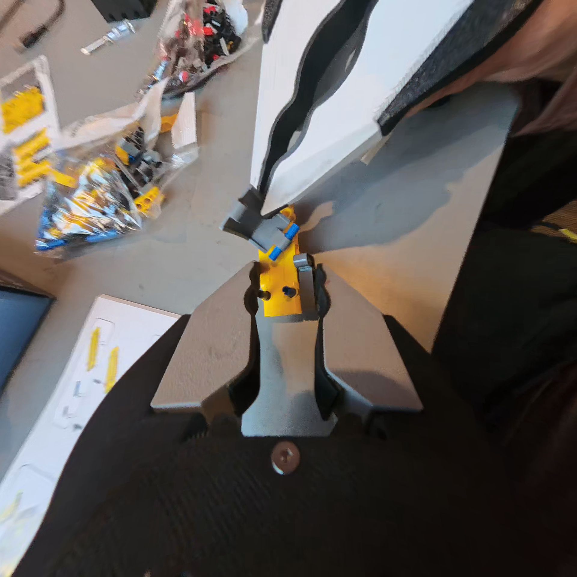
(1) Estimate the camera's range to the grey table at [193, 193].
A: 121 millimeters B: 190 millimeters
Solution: B
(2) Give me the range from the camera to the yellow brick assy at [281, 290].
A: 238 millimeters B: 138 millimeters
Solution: B
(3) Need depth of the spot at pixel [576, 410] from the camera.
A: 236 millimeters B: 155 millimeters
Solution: B
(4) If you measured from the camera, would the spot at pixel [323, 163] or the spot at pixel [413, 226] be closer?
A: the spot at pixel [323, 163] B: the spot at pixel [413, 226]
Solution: A
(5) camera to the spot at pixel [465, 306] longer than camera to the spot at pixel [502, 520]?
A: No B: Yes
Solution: B
